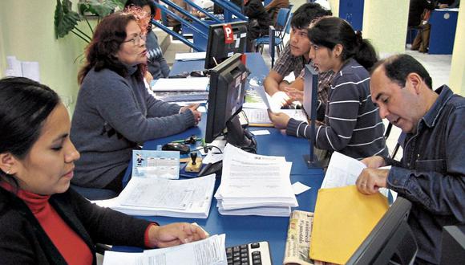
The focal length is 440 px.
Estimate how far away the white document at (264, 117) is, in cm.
254.5
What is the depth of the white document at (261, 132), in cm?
232.2
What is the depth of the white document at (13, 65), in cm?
257.6
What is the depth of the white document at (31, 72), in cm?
263.1
